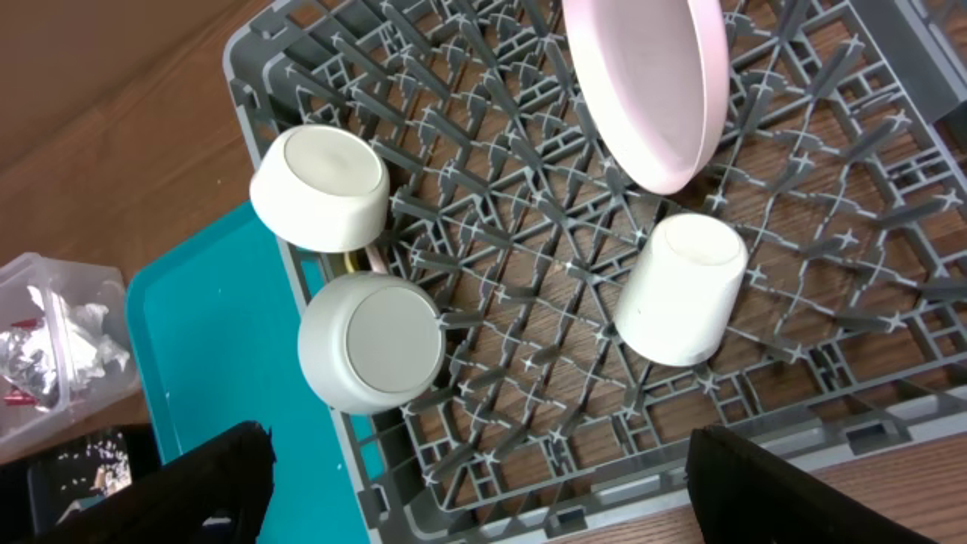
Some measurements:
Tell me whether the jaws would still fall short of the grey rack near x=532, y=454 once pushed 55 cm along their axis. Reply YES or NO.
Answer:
NO
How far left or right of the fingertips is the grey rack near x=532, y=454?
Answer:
right by 4.4 cm
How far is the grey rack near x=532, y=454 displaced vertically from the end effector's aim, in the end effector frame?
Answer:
down by 24.1 cm
